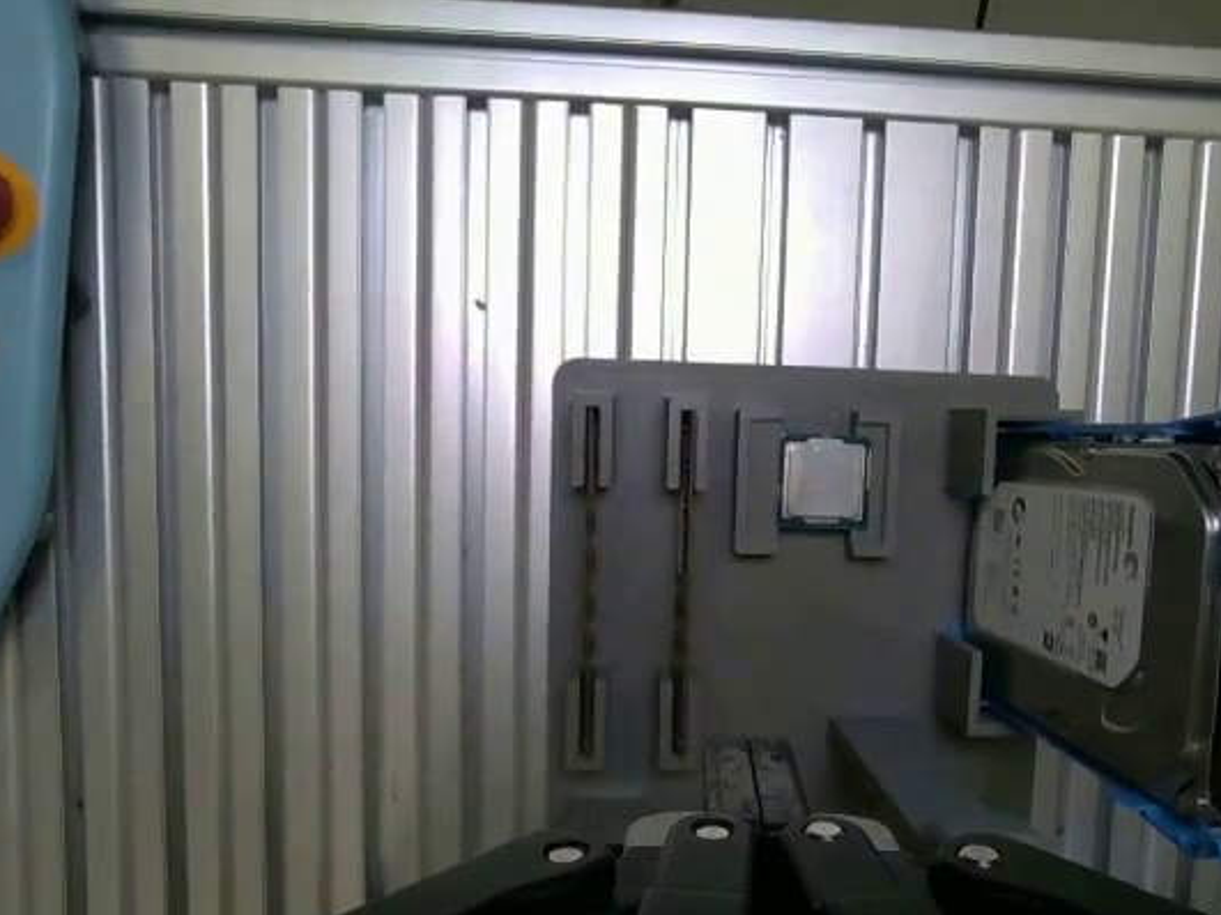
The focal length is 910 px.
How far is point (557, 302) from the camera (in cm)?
36.2
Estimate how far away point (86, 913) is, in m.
0.373
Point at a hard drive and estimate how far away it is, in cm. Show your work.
Location: (1116, 614)
Opposite edges: (1114, 777), (1132, 442)
Size in pixels = √((1132 − 1114)² + (777 − 442)²) = 335 px
Physical size ≈ 10.1 cm
Distance = focal length × physical size ÷ size in pixels = 910 × 10.1 ÷ 335 = 27.4 cm
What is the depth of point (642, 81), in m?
0.355
